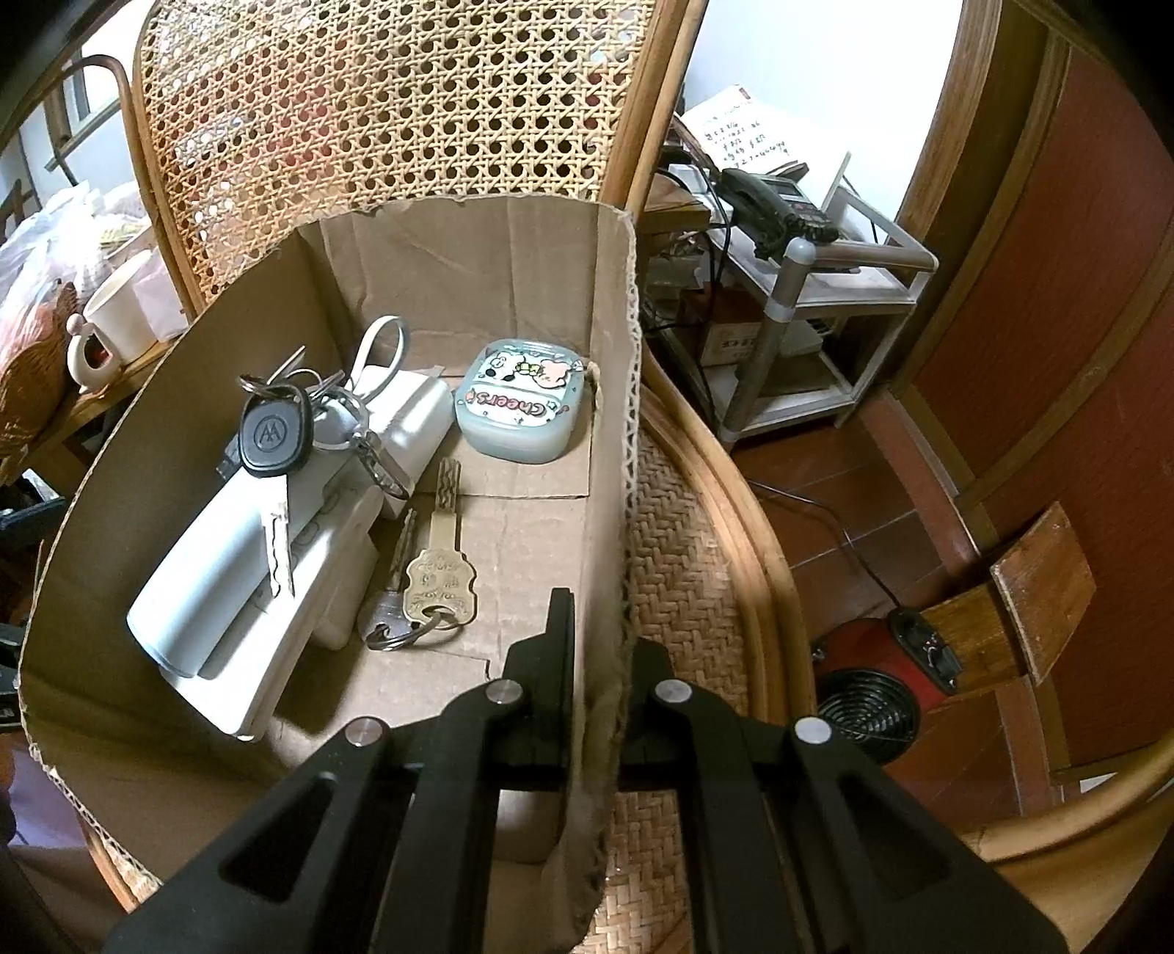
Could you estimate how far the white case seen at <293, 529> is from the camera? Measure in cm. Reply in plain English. The z-distance from the camera to the white case seen at <293, 529> is 13.2 cm.
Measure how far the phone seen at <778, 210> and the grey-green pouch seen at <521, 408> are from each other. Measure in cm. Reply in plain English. A string stretched from the phone seen at <778, 210> to the grey-green pouch seen at <521, 408> would measure 49.2 cm.
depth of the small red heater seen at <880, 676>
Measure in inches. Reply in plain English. The small red heater seen at <880, 676> is at a depth of 16.3 in.
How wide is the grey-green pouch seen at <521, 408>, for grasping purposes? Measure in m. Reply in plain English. The grey-green pouch seen at <521, 408> measures 0.056 m across.
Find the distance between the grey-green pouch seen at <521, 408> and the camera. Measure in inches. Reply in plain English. The camera is separated from the grey-green pouch seen at <521, 408> by 7.6 in.
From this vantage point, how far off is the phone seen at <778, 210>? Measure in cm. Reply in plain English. Looking through the camera, the phone seen at <778, 210> is about 45.4 cm away.
